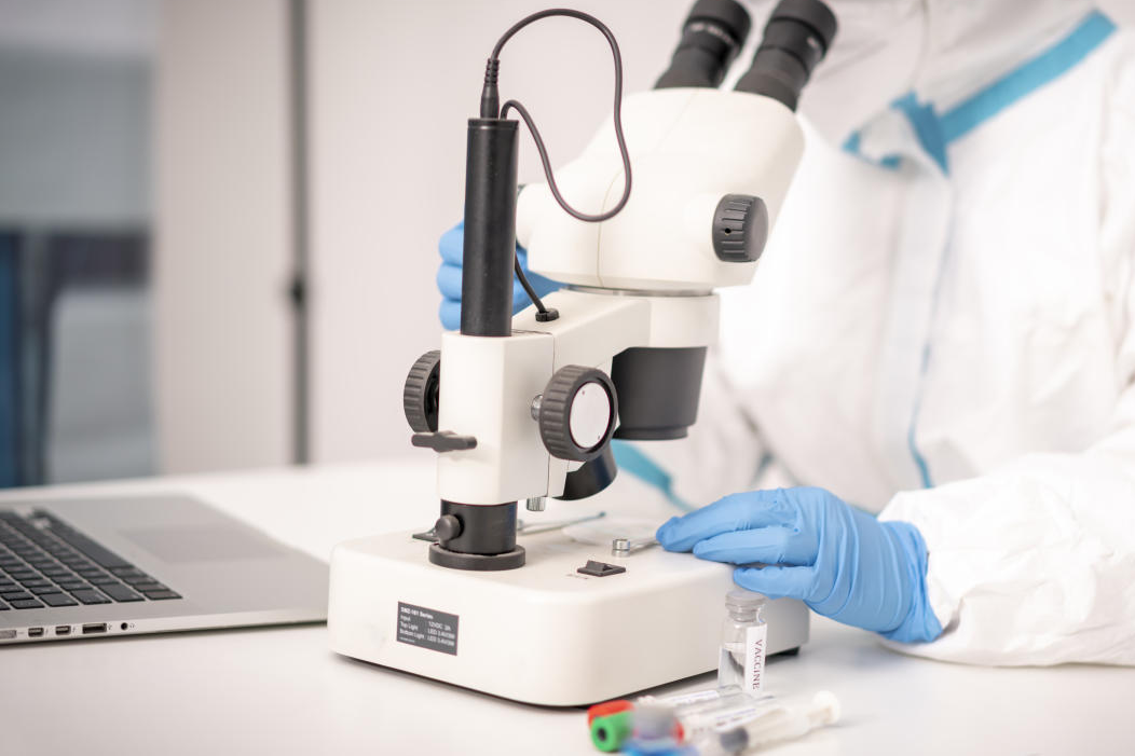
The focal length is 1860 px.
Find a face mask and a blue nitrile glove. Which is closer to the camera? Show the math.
Face mask: pixel (853, 55), depth ~ 117.5 cm
Blue nitrile glove: pixel (817, 557), depth ~ 90.8 cm
Comparison: 90.8 < 117.5
Closer: blue nitrile glove
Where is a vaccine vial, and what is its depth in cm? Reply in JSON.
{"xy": [743, 643], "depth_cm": 86.8}
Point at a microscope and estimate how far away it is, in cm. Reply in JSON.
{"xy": [585, 379], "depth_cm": 84.9}
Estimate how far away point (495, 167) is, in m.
0.848
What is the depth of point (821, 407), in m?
1.324
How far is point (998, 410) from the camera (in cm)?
119.3
